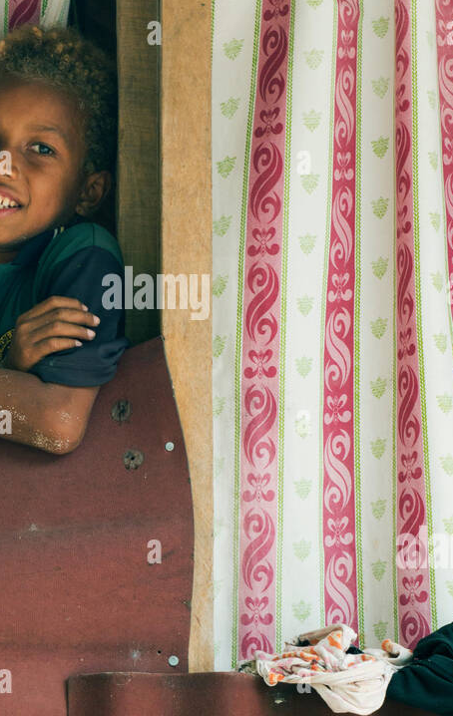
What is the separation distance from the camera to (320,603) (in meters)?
2.87

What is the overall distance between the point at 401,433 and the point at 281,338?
12.3 inches

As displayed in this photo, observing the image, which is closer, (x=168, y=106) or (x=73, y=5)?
(x=168, y=106)

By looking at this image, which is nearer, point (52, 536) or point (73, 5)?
point (52, 536)

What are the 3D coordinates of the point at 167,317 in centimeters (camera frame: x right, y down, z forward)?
(-11, -8, 271)

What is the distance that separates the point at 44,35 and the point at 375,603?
134cm

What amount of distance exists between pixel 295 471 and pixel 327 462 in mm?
71

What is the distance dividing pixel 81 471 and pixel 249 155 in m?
0.76

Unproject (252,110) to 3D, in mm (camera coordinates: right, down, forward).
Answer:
(55, -513, 2932)

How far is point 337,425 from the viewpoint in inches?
115

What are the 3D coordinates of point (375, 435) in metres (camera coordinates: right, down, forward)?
(0.31, 0.16, 2.93)

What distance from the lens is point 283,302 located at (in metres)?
2.91

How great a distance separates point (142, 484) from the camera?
2.63 meters

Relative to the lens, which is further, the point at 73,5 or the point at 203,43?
the point at 73,5

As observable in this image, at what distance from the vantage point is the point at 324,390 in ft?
9.58

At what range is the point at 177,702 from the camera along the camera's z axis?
2.53 metres

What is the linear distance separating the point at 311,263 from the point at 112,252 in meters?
0.42

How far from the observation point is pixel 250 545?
113 inches

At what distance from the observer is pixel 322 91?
2.92 meters

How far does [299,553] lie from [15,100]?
108 cm

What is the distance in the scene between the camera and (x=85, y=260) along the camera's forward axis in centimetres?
274
